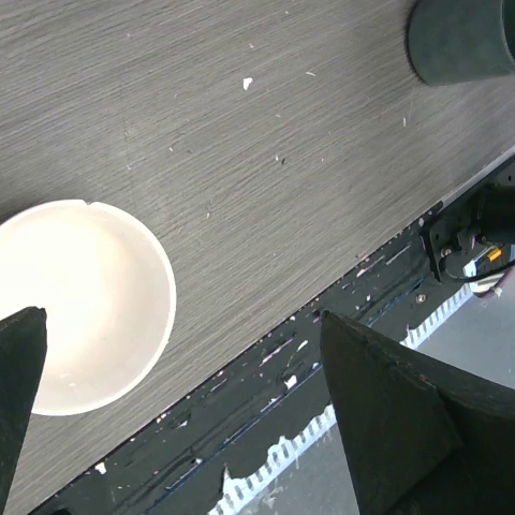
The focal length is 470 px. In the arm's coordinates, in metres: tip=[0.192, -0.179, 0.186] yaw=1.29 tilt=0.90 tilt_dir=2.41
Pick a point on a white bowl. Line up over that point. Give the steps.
White bowl: at (71, 260)
Where the gripper would land: (61, 268)
Error right in the picture ~ 0.006 m
Error up in the picture ~ 0.005 m
Picture right, in the arm's axes = (cos(yaw), sin(yaw)) = (cos(1.29), sin(1.29)) = (0.277, 0.961)
Picture up, in the arm's axes = (-sin(yaw), cos(yaw)) = (-0.961, 0.277)
Move = error right * picture right + error up * picture up = 0.006 * (0.277, 0.961) + 0.005 * (-0.961, 0.277) = (-0.003, 0.007) m
New position = tip + move = (0.192, -0.179) + (-0.003, 0.007) = (0.189, -0.172) m
Distance to move = sqrt((-0.003)**2 + 0.007**2) = 0.008 m
Already lined up (within 0.02 m)? 0.008 < 0.02, so yes
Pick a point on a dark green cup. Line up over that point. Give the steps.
Dark green cup: at (475, 38)
Where the gripper would land: (61, 268)
Error right in the picture ~ 0.319 m
Error up in the picture ~ 0.176 m
Picture right, in the arm's axes = (cos(yaw), sin(yaw)) = (cos(1.29), sin(1.29)) = (0.277, 0.961)
Picture up, in the arm's axes = (-sin(yaw), cos(yaw)) = (-0.961, 0.277)
Move = error right * picture right + error up * picture up = 0.319 * (0.277, 0.961) + 0.176 * (-0.961, 0.277) = (-0.081, 0.355) m
New position = tip + move = (0.192, -0.179) + (-0.081, 0.355) = (0.111, 0.176) m
Distance to move = sqrt((-0.081)**2 + 0.355**2) = 0.364 m
Already lined up (within 0.02 m)? 0.364 >= 0.02, so no
